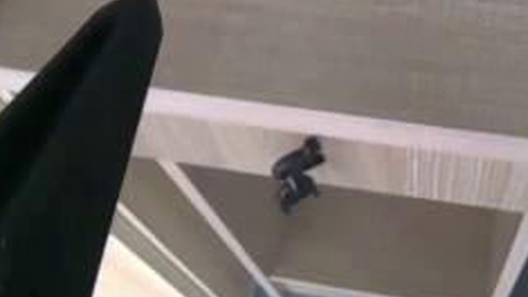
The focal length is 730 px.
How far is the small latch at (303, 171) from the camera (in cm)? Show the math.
Real size: about 3.3 cm
Edge pixels: (276, 189), (324, 159)
Size in the image = sqrt((324 - 276)^2 + (189 - 159)^2) = 57 px
Depth = focal length * real size / size in the image = 730 * 3.3 / 57 = 42.3 cm
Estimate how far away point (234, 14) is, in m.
0.382
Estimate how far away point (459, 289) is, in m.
0.885
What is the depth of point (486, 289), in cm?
88.1
